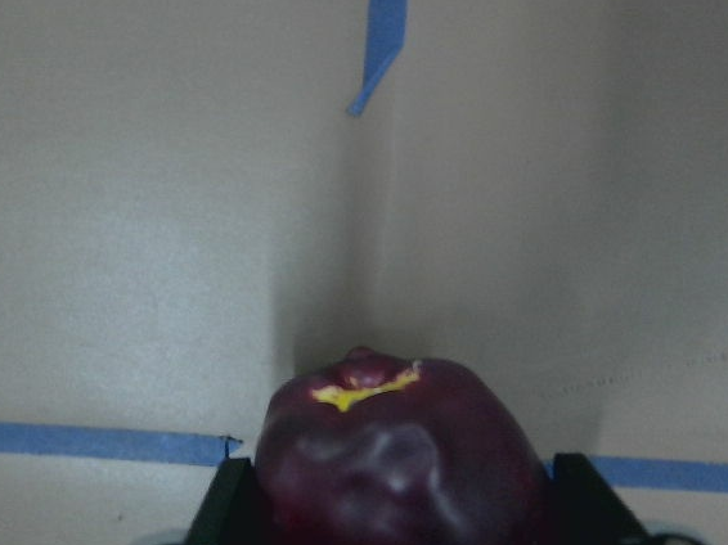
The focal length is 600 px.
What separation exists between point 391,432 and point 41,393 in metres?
0.105

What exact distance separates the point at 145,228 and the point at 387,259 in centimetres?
6.6

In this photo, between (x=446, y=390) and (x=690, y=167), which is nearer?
(x=446, y=390)

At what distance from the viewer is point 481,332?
16.9 centimetres

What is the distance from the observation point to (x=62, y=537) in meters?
0.178

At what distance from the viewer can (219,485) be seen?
0.136 meters

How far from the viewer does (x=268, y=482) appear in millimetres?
135

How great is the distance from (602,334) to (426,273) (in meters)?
0.053

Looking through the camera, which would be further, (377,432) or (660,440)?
(660,440)

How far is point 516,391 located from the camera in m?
0.172

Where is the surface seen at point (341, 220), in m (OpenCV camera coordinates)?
(-0.006, -0.014, 0.162)

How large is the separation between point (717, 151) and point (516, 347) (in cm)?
7.5

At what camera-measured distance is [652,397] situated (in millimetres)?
174

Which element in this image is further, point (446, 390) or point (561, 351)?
point (561, 351)

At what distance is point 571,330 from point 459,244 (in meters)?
0.041

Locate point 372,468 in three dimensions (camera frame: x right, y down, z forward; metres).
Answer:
(0.002, 0.042, 0.128)

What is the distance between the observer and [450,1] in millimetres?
151

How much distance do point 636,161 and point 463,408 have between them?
0.082 metres

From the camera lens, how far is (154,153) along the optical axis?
157 mm

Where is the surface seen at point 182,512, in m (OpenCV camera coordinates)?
(-0.054, 0.071, 0.178)

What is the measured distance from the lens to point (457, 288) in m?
0.166
